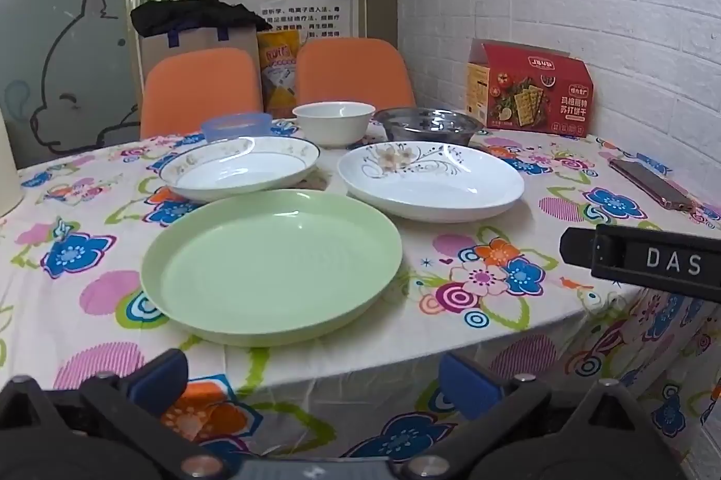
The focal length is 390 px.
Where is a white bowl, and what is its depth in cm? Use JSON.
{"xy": [332, 122], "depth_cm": 47.3}
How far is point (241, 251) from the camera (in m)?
0.290
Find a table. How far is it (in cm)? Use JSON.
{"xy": [488, 277], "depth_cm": 25.1}
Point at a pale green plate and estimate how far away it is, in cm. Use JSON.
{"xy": [270, 265], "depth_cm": 27.5}
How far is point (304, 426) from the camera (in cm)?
20.5
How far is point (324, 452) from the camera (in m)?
0.222
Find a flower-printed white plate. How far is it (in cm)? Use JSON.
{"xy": [431, 179], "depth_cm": 39.0}
